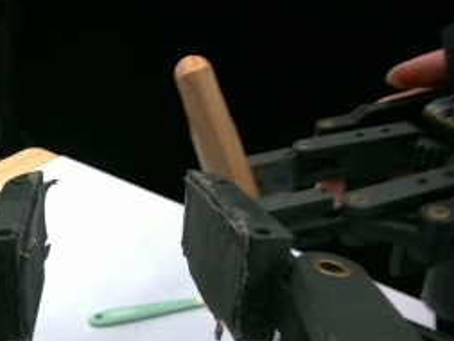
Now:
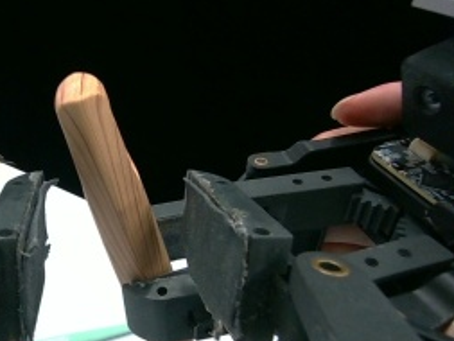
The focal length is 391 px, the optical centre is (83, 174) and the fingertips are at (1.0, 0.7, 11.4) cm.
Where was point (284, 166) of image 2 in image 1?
[348, 125]
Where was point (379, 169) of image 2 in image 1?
[430, 119]
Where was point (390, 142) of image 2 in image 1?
[442, 98]
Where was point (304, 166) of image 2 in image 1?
[365, 123]
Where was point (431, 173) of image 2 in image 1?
out of view
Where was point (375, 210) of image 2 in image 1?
[430, 152]
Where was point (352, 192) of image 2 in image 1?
[409, 140]
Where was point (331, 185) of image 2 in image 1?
[389, 135]
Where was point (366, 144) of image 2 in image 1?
[422, 102]
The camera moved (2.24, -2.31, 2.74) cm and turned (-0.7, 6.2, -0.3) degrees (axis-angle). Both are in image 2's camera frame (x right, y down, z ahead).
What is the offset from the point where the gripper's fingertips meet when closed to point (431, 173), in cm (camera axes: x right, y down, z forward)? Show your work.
In image 1: out of view, so can't triangulate
Estimated depth ~ 12.4 cm
Right of the camera ~ 11.2 cm
Down from the camera ~ 0.0 cm
Offset = (right, down, depth) - fingertips = (11.2, 0.0, 12.4) - (1.0, 0.7, 11.4) = (10.2, -0.7, 1.0) cm
If I closed now, would that point be between the fingertips? no
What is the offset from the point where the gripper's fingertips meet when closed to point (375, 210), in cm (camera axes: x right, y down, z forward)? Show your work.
In image 1: (430, 152)
Lens distortion: small
With the camera's turn undone = (430, 152) rotated by (0.7, -6.2, 0.3) degrees = (361, 151)
Disparity in y = 151 - 210 = -59 px
Pixels from centre = 151 - 174 = -23 px
Depth = (focal length * move down - pixels from centre * move ahead) / disparity = (391 * (-2.31) - (-23) * 2.74) / (-59) = (-903.21 - (-63.02)) / (-59) = -840.19 / (-59) = 14.2 cm
Right of the camera = (x - centre x) * depth / focal length = (375 - 83) * 14.2 / 391 = 10.6 cm
Down from the camera = (y - centre y) * depth / focal length = (210 - 174) * 14.2 / 391 = 1.3 cm
Offset = (right, down, depth) - fingertips = (10.6, 1.3, 14.2) - (1.0, 0.7, 11.4) = (9.6, 0.6, 2.8) cm
If I closed now, would that point be between the fingertips? no
